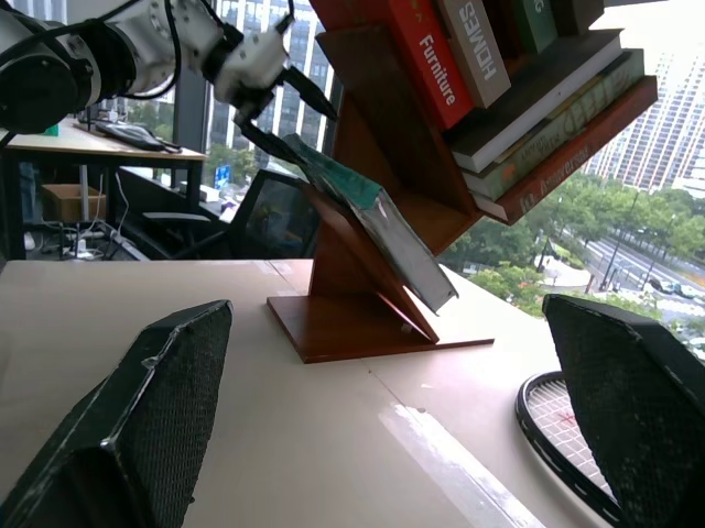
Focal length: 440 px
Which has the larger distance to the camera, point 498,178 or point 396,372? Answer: point 396,372
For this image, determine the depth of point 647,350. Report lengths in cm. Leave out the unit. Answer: 6.8
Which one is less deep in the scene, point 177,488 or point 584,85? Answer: point 177,488
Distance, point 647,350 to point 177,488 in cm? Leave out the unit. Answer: 8.0
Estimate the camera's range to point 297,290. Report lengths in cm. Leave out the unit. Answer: 63.7
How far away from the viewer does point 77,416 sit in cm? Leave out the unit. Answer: 6.0
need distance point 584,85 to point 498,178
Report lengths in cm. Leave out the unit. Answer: 11.6
